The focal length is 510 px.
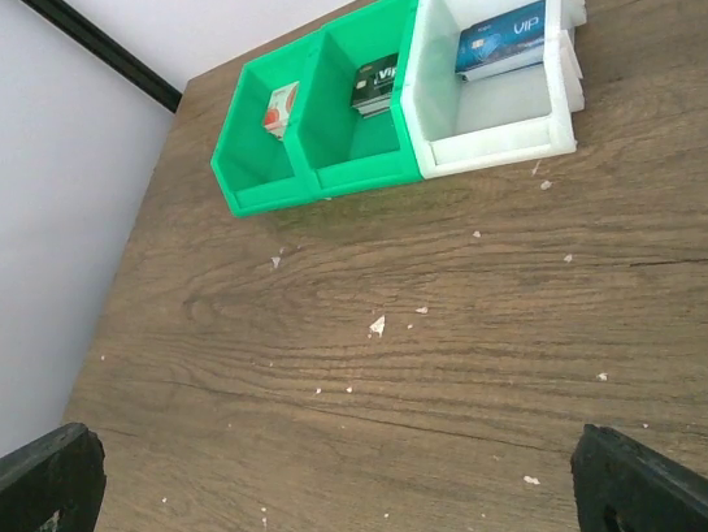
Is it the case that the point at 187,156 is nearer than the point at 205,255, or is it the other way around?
the point at 205,255

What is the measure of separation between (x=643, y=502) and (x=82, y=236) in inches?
33.56

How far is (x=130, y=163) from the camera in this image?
0.855 m

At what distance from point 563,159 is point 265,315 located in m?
0.310

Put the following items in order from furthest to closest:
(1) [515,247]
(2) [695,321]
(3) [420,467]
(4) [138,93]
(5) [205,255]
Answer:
(4) [138,93] > (5) [205,255] > (1) [515,247] > (3) [420,467] > (2) [695,321]

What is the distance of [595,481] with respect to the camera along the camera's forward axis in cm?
9.0

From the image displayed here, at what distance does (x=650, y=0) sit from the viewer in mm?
409

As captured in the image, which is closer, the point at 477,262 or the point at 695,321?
the point at 695,321

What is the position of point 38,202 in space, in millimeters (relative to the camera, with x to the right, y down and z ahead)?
(-472, -95, 731)

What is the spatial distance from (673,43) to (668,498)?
41.5cm

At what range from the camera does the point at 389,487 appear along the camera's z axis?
369 millimetres

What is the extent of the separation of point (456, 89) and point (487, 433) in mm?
300

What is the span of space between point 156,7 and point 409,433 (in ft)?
2.338

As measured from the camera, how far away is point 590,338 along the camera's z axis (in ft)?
1.093

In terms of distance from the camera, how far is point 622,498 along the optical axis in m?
0.081

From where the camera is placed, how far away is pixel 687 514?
0.221 ft

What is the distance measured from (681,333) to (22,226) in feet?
2.604

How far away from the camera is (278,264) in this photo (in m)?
0.539

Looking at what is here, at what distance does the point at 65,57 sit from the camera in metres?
0.777

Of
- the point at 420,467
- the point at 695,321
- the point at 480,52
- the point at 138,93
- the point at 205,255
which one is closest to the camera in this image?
the point at 695,321

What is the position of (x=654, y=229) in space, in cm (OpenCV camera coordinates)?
(19.6, -2.4, 33.8)

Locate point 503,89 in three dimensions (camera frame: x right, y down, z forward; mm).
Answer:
(131, -155, 451)
